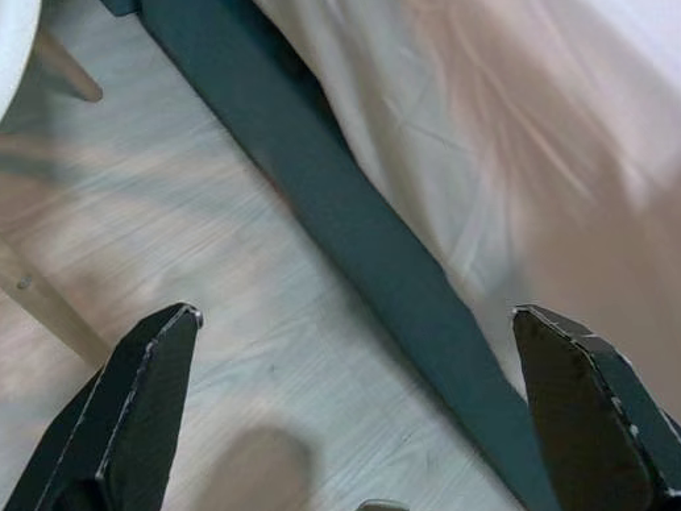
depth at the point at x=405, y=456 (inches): 23
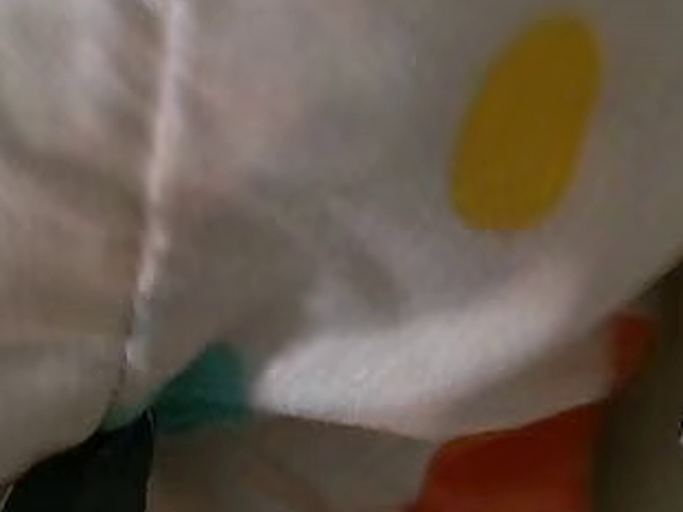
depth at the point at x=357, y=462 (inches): 4
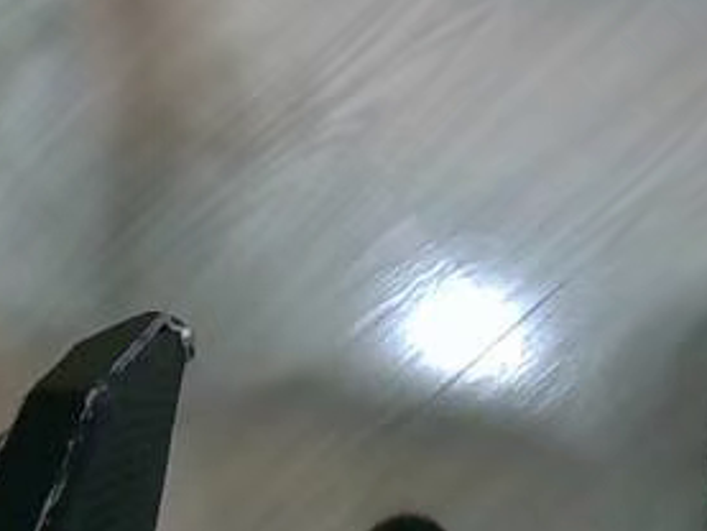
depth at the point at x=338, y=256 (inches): 27
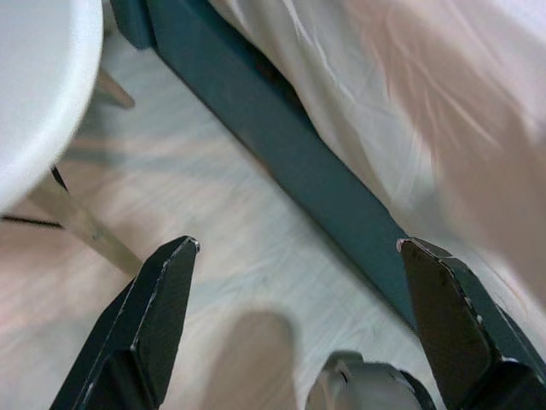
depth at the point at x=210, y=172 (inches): 27
